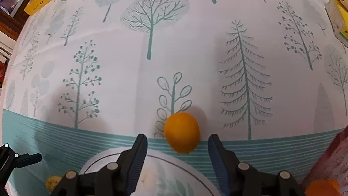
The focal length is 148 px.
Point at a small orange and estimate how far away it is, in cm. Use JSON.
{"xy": [182, 131], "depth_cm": 11.8}
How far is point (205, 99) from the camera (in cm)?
14.8
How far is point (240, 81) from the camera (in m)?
0.148
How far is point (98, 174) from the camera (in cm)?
6.4
